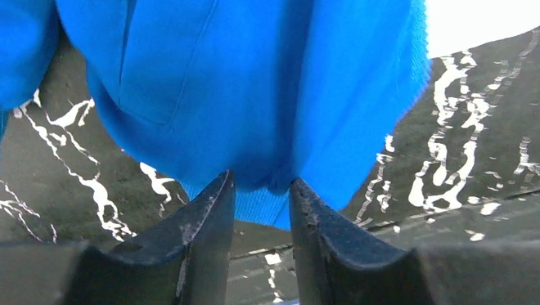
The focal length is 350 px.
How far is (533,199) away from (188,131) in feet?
0.870

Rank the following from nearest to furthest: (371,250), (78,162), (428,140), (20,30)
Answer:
(371,250) < (20,30) < (78,162) < (428,140)

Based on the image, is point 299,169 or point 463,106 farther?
point 463,106

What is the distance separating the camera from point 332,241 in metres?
0.080

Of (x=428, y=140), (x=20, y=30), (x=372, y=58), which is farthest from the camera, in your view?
(x=428, y=140)

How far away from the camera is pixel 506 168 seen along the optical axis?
0.241m

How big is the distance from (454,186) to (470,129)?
47 mm

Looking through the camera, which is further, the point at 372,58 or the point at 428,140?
the point at 428,140

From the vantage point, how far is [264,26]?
0.429 feet

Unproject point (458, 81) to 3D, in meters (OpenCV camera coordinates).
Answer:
(0.104, -0.039, 0.193)

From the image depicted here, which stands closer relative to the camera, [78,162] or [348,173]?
[348,173]

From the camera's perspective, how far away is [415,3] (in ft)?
0.410

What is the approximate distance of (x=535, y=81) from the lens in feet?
0.663

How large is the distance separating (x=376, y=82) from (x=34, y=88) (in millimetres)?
130

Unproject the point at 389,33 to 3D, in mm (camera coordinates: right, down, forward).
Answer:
(44, -44, 128)

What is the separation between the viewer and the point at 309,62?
0.130 m

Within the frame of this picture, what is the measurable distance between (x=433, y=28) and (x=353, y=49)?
0.070m

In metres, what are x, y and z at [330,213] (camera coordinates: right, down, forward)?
(0.017, 0.017, 0.100)

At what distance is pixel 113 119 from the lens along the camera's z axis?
14.2 cm

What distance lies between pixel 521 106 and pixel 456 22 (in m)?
0.079

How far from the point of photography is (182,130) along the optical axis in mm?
145

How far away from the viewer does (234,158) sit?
15.6 cm

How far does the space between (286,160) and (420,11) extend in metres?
0.078
